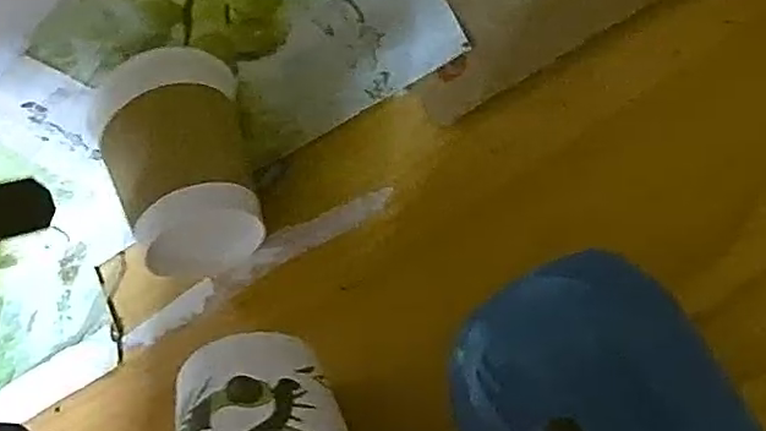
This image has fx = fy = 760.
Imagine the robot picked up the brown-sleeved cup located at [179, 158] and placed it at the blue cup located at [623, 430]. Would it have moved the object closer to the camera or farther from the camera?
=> Closer.
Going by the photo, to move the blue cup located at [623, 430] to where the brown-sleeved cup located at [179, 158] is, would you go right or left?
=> Left.
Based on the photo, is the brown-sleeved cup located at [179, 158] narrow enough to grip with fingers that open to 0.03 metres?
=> No.
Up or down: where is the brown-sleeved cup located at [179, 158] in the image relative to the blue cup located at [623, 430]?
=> Up.
